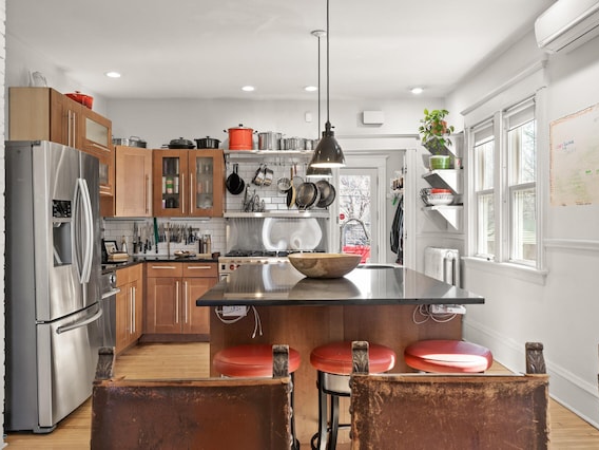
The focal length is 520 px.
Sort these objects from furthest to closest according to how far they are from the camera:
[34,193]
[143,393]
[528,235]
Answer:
[528,235], [34,193], [143,393]

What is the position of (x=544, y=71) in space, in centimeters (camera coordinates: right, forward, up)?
(176, 370, 110)

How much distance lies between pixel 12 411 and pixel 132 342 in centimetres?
205

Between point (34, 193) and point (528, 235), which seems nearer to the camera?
point (34, 193)

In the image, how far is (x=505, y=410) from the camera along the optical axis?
40.6 inches

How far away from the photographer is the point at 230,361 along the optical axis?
2283 mm

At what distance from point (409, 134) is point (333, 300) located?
422cm

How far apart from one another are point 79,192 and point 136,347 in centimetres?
237

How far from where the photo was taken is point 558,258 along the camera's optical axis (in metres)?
3.55

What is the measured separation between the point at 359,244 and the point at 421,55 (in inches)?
112

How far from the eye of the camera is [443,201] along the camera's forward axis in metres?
5.38

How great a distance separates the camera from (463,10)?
3.56 meters

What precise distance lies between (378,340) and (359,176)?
4.11m

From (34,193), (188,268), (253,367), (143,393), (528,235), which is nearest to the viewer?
(143,393)

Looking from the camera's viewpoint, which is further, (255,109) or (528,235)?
(255,109)

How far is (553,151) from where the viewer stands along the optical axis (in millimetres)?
3557

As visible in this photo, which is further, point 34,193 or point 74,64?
point 74,64

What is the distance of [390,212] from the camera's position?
21.8 ft

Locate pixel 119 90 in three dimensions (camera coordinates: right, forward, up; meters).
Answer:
(-1.95, 5.66, 1.46)

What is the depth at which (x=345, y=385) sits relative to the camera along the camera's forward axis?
2.45 metres

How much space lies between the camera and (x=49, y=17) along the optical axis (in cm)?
371

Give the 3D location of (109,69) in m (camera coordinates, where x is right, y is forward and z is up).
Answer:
(-1.79, 4.91, 1.46)

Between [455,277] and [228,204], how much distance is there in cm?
266
